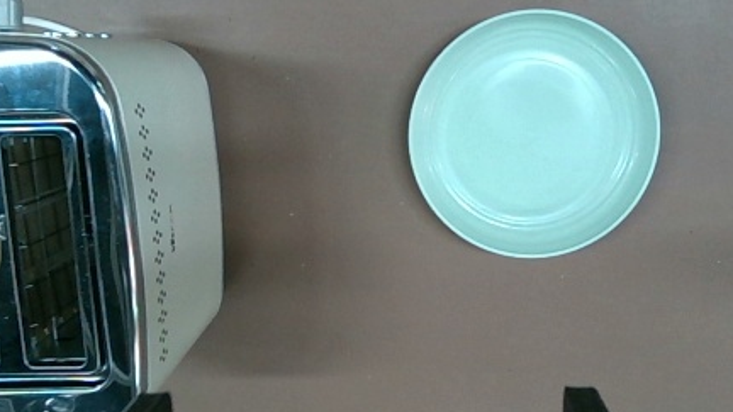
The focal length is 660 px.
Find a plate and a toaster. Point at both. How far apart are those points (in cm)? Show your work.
Plate: at (535, 122), depth ≈ 53.5 cm
Toaster: at (87, 128), depth ≈ 36.2 cm
Difference across the image ≈ 27.9 cm
Depth difference = 53.5 - 36.2 = 17.3 cm
Straight-line distance = √(difference across the image² + depth difference²) = √(27.9² + 17.3²) = 32.8 cm
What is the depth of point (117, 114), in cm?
36.9
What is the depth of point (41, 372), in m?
0.389
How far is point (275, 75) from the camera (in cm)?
53.8
